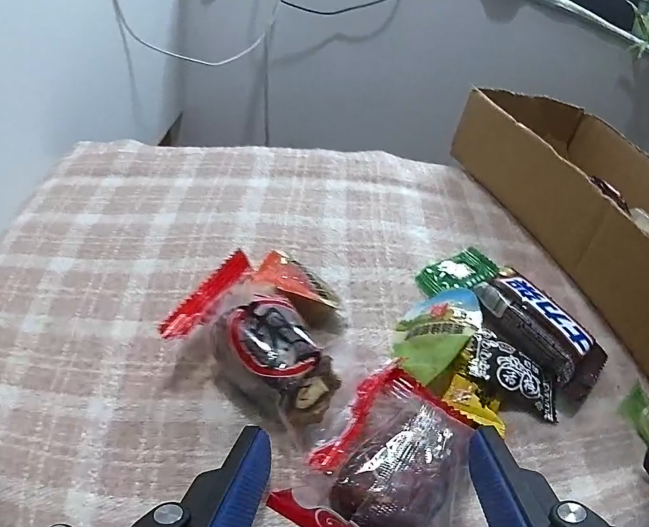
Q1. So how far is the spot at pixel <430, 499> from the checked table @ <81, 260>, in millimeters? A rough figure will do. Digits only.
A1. 196

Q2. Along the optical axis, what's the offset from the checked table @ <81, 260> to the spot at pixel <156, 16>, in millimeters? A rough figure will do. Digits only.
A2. 243

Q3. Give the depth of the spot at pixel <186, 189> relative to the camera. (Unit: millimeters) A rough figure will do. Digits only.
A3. 239

